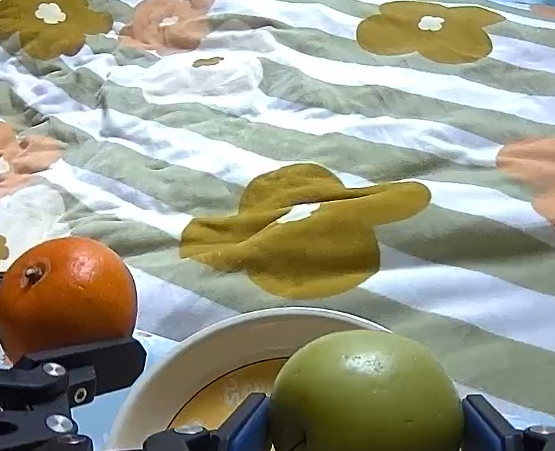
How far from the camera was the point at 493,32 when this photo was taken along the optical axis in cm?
90.5

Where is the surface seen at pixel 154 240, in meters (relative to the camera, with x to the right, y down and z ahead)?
(-0.162, 0.018, 0.696)

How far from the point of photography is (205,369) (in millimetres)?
318

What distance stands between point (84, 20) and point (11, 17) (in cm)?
18.5

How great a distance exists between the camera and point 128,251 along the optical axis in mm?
693

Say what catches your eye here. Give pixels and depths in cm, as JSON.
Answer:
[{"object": "green apple", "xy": [365, 422], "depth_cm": 11.4}]

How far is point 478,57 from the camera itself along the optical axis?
34.10 inches

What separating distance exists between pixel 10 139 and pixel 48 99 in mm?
117

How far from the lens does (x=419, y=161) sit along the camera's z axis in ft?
2.363

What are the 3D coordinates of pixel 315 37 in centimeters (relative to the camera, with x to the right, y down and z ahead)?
(6.3, -36.0, 98.3)

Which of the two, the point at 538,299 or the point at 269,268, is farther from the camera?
the point at 269,268

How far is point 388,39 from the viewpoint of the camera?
948 mm

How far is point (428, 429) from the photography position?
114 millimetres

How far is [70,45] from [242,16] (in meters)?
0.390

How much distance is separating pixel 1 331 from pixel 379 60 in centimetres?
85.3

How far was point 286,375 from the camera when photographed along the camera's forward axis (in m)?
0.131

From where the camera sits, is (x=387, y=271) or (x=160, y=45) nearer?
(x=387, y=271)

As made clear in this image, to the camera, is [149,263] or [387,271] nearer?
[387,271]
